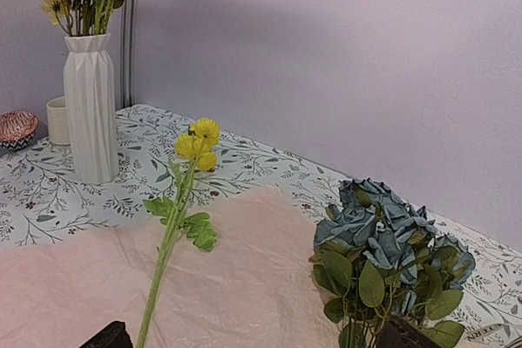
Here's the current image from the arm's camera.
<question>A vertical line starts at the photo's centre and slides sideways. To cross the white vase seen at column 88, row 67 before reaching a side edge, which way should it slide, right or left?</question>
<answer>left</answer>
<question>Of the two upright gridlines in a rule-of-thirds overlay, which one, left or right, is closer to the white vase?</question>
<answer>left</answer>
